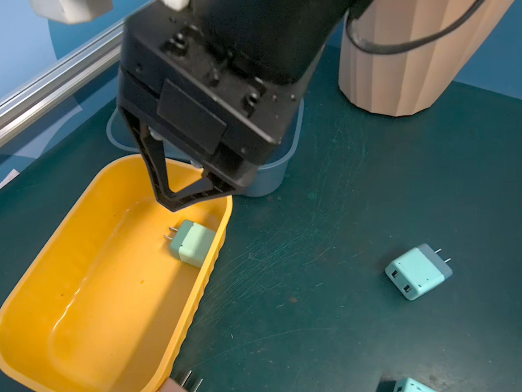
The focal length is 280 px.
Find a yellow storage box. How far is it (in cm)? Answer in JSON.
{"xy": [95, 316], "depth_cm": 29.7}
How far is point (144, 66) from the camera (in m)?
0.10
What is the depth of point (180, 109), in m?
0.10
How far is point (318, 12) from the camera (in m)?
0.09
